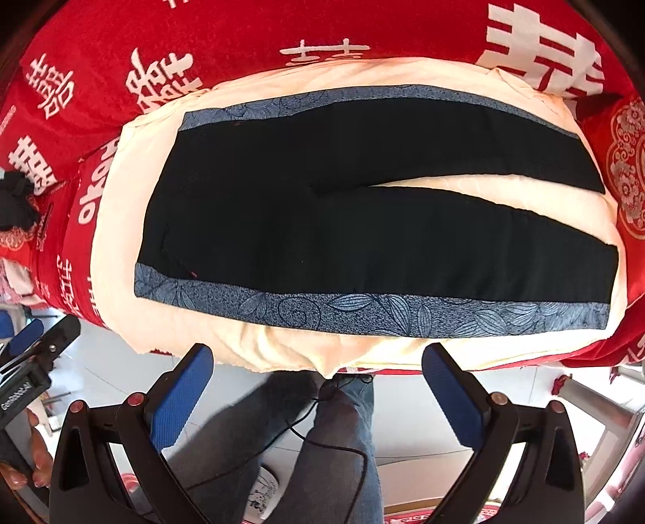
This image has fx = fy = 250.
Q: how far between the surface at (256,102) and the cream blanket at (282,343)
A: They're about 23.0 centimetres apart.
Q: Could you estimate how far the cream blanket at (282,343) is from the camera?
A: Close to 18.4 centimetres.
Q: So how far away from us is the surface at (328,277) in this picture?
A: Around 16.9 centimetres.
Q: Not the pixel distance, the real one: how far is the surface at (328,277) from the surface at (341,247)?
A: ~2.3 centimetres
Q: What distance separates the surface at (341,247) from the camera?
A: Estimated at 16.8 centimetres.
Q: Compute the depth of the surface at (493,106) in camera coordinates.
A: It's about 16.7 centimetres away.
